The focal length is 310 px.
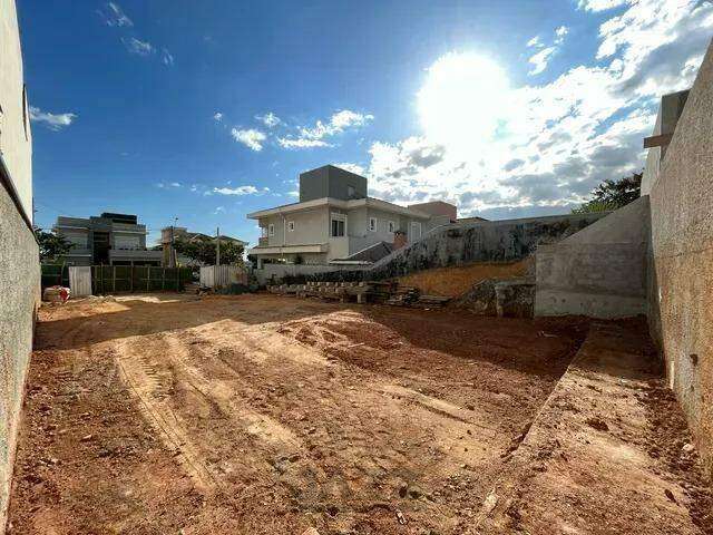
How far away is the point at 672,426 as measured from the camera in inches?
110

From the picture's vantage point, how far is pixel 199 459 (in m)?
2.76

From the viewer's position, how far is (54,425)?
3.37 meters

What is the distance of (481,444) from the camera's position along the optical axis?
9.70 feet

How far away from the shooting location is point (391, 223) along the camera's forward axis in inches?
1039

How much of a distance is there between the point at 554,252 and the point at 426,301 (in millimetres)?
4882

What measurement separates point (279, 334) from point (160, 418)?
402 cm

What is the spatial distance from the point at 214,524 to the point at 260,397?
1.99 metres

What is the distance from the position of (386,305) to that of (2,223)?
11.3 meters

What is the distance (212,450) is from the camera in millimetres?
2895

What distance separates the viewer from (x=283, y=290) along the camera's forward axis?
59.4 feet

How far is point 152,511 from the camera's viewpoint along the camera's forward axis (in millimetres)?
2227

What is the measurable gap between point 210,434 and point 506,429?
9.84 ft

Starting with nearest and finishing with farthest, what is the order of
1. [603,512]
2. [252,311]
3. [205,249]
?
[603,512], [252,311], [205,249]

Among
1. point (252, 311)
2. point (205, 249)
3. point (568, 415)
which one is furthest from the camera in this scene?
point (205, 249)

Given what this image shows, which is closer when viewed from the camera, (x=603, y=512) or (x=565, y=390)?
(x=603, y=512)

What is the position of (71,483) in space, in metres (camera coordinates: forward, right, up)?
(2.51, -2.27, -1.72)

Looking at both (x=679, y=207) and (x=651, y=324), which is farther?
(x=651, y=324)

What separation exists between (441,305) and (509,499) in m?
10.1

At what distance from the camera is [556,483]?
2.10m

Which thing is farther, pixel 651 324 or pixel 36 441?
pixel 651 324

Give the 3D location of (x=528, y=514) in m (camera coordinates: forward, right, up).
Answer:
(1.85, 1.01, -1.45)

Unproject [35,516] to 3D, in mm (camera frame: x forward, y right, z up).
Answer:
(2170, -2214, -1716)
